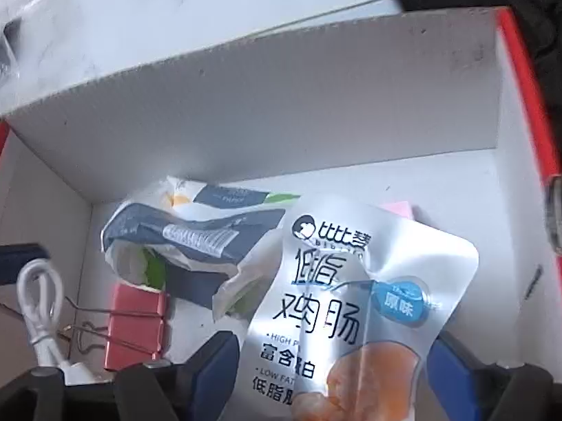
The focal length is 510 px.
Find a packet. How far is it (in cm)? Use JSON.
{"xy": [367, 287], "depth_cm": 14.9}
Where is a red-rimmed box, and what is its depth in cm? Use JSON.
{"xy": [424, 110], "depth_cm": 26.3}
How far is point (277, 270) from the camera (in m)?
0.164
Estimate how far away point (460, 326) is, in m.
0.253
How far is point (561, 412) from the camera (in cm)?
8.5
